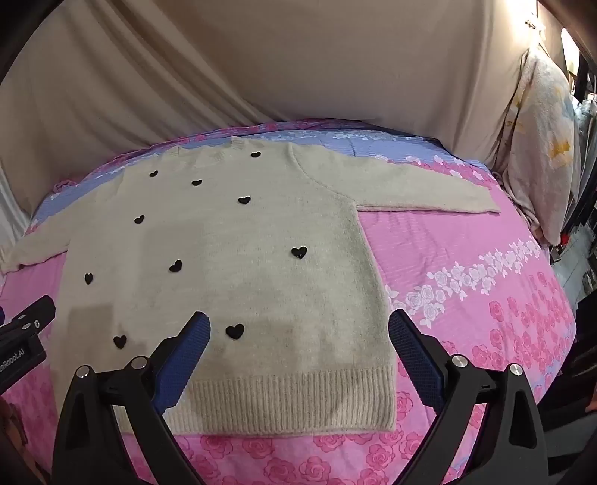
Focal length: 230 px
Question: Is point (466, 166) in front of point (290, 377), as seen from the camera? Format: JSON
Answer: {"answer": false}

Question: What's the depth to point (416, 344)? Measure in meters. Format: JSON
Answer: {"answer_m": 0.080}

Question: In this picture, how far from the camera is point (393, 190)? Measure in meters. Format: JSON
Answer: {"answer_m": 0.393}

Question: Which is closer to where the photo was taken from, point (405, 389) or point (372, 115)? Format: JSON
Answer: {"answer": "point (405, 389)"}

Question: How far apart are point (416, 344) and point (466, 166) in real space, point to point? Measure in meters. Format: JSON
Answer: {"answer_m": 0.691}

